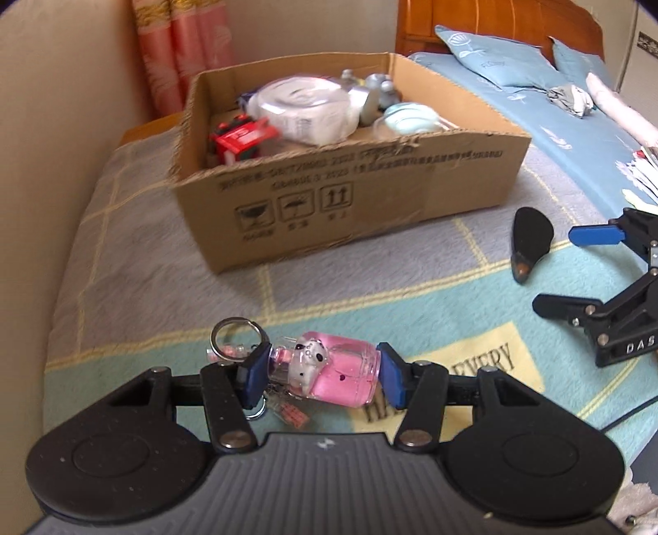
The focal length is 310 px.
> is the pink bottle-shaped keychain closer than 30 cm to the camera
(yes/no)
Yes
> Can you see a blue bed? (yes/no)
Yes
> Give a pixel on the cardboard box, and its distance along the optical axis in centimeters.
x=361, y=194, 17.8 cm
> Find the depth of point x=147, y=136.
32.9 cm
